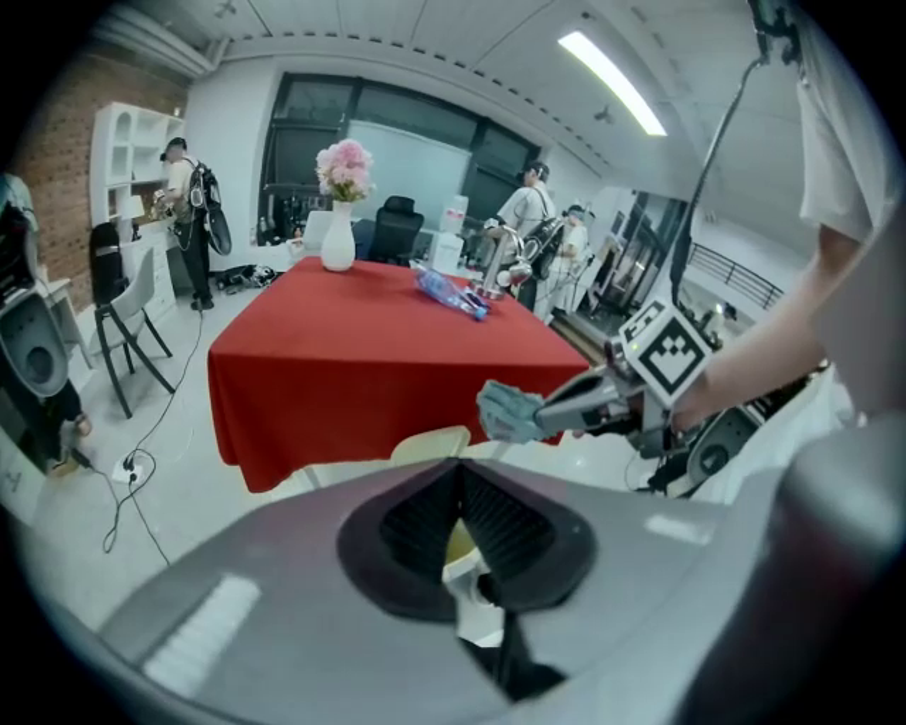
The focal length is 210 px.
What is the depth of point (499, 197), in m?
2.763
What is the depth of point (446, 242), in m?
2.337
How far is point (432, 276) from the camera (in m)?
0.549
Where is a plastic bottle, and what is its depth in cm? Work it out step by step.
Position in the image: (429, 281)
Edge pixels: (416, 272), (484, 317)
Size in the image = sqrt((484 - 416)^2 + (317 - 272)^2) = 82 px
Real size: about 21.9 cm
Depth = focal length * real size / size in the image = 210 * 21.9 / 82 = 56.1 cm
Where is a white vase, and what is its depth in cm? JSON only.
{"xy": [337, 249], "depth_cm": 54.0}
